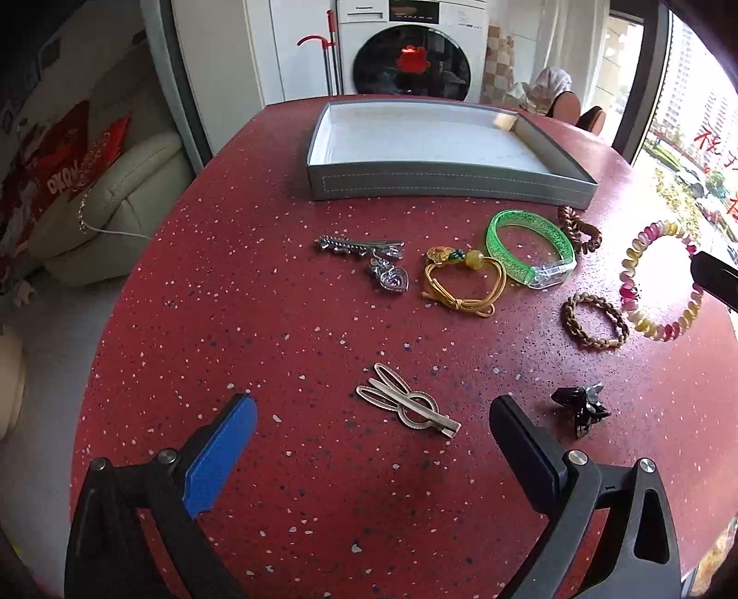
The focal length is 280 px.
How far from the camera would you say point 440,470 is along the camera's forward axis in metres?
0.12

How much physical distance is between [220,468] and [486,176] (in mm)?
266

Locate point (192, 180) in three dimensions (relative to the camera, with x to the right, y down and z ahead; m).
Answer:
(-0.800, -0.600, 0.977)

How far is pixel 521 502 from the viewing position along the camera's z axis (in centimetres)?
10.9

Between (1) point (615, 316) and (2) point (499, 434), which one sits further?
(1) point (615, 316)

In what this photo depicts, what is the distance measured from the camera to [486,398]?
0.14m

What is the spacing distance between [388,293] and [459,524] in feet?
0.47

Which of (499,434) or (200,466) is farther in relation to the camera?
(499,434)

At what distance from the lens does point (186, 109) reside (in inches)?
26.87

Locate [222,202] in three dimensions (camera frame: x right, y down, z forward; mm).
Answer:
(-158, -120, 255)

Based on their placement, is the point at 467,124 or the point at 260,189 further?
the point at 467,124

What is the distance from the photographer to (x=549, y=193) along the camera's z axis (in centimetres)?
22.2

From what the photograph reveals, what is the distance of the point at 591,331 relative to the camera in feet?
0.52

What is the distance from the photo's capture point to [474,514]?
10.9 centimetres

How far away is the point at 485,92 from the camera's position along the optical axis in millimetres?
950

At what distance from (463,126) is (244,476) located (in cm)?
45.7

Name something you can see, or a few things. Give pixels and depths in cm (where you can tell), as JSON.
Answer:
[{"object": "green bangle", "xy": [531, 251]}, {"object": "grey tray", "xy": [442, 182], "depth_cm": 22.0}, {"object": "gold cord bracelet", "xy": [463, 281]}, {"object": "silver hair clip", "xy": [407, 407], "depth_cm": 14.2}, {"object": "braided brown bracelet", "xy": [594, 320]}]

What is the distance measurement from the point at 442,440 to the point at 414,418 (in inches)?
0.73
